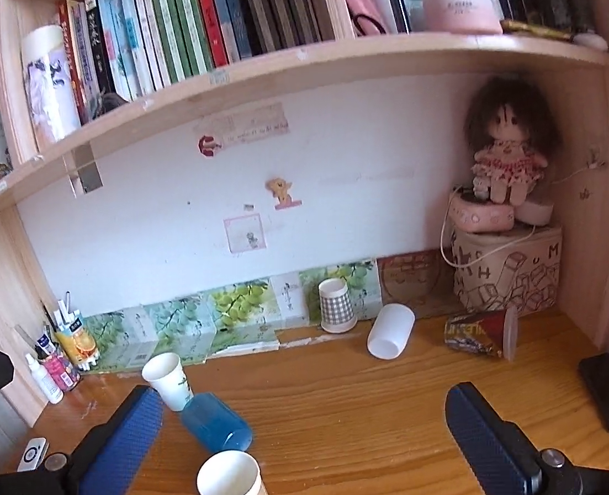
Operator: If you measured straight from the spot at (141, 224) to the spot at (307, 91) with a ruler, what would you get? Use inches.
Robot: Straight line: 16.1 in.
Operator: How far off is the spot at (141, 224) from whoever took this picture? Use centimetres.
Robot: It's about 63.7 cm away.
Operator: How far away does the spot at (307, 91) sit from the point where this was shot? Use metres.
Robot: Looks like 0.545 m.
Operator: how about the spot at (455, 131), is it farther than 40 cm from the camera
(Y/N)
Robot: Y.
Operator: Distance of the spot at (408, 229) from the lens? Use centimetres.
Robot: Close to 63.4 cm.
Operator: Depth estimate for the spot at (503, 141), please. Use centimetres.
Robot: 48.6 cm.
